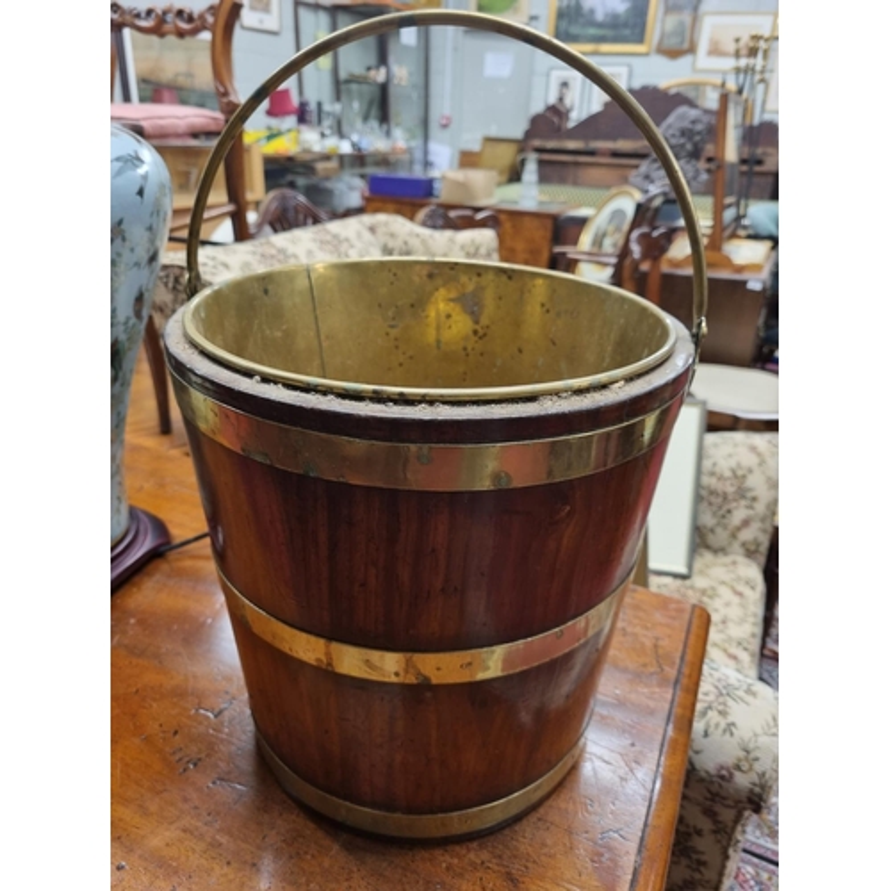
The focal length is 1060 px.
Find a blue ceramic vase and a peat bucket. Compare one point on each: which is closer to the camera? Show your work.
Blue ceramic vase: pixel (132, 282), depth ≈ 87.9 cm
Peat bucket: pixel (428, 503), depth ≈ 65.0 cm
Depths: 65.0 < 87.9
Answer: peat bucket
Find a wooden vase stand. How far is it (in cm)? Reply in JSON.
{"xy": [138, 546], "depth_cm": 96.0}
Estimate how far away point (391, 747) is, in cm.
71.9
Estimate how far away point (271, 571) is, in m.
0.691
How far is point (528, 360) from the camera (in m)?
0.857
